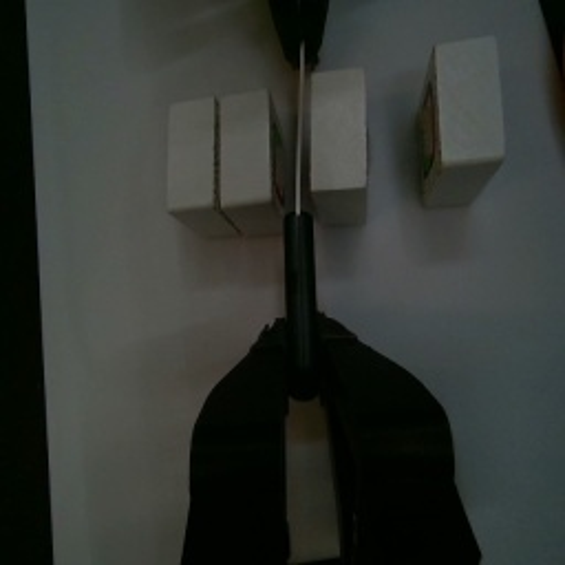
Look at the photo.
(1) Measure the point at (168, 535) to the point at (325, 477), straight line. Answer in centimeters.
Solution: 7.1 cm
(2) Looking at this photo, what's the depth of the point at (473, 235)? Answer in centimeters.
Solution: 13.9 cm
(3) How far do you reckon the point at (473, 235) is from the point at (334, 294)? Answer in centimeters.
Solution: 5.9 cm
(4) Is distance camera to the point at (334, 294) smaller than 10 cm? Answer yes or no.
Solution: no
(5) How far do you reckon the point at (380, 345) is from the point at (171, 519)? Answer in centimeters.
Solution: 10.6 cm
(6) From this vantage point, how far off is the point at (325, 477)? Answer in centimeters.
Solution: 13.9 cm
